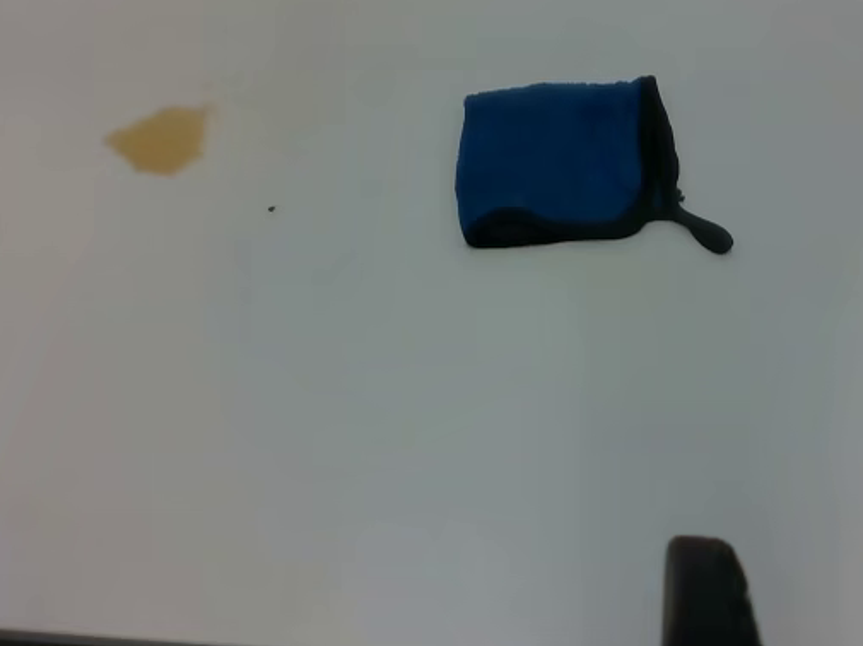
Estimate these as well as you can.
Query: Would the tea stain make it through a 4 inches-wide passage?
Result: Yes
Query: Range to the tea stain (inches)? A rough figure will do. Just the number.
Result: 25
Query: What's the distance between the tea stain at (163, 140) and the blue rag at (556, 163) (inches)? A rough figure will do. Just the number.
Result: 9
